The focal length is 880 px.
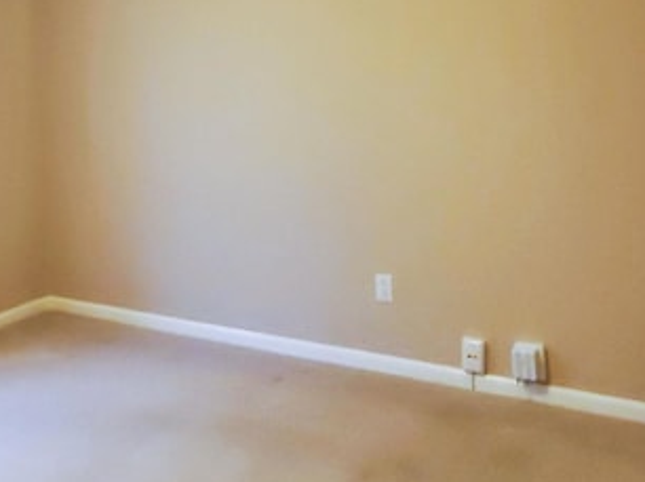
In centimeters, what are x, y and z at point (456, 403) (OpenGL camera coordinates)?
(51, -62, -345)

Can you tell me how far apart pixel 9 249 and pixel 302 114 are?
5.72 ft

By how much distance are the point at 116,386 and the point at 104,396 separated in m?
0.12

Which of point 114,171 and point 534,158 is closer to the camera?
point 534,158

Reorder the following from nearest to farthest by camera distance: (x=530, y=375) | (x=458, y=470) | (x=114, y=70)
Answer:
(x=458, y=470) < (x=530, y=375) < (x=114, y=70)

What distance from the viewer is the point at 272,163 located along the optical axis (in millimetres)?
3917

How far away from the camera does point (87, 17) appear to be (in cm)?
432

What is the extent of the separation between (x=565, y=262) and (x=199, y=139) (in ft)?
5.74

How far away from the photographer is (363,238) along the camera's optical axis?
12.3ft

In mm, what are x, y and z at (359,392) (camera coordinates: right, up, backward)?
(143, -606, -3556)

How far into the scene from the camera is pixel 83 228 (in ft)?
14.8

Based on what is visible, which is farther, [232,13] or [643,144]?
[232,13]

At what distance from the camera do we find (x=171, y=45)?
4.11m

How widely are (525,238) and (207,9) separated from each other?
177 centimetres

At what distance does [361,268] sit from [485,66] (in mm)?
986

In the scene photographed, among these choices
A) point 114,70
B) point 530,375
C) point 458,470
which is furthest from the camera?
point 114,70

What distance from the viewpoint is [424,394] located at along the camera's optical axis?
354 centimetres

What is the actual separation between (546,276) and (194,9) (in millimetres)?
1975

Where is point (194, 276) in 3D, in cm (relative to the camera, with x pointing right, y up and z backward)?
(-62, -17, -422)

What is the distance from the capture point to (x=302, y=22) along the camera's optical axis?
3.75 metres

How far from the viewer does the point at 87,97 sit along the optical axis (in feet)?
14.4

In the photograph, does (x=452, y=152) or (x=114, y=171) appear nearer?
(x=452, y=152)

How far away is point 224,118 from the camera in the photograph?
4.01m
